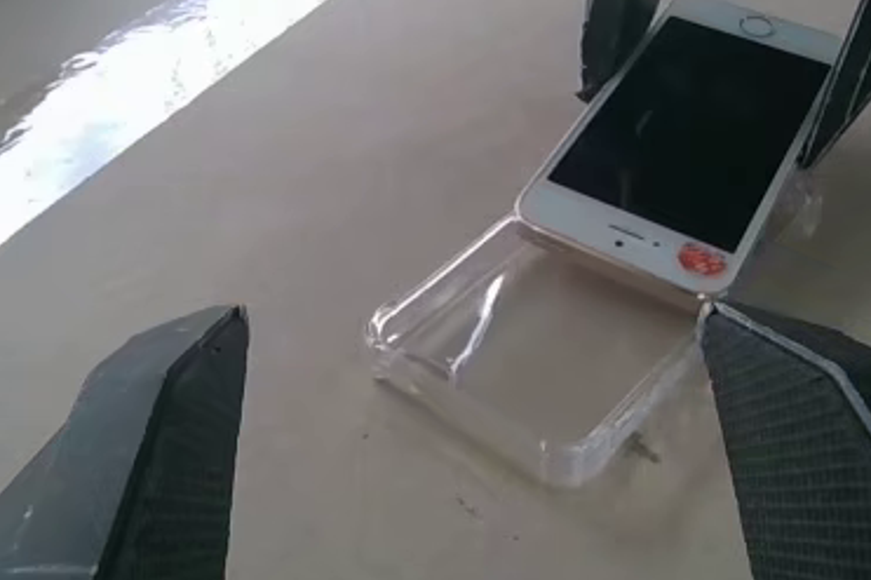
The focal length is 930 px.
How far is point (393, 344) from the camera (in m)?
0.212
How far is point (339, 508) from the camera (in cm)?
17.9
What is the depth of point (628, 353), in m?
0.209
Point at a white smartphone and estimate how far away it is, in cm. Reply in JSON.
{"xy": [663, 184], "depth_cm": 23.0}
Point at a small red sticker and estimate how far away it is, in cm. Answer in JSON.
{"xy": [696, 257], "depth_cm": 21.5}
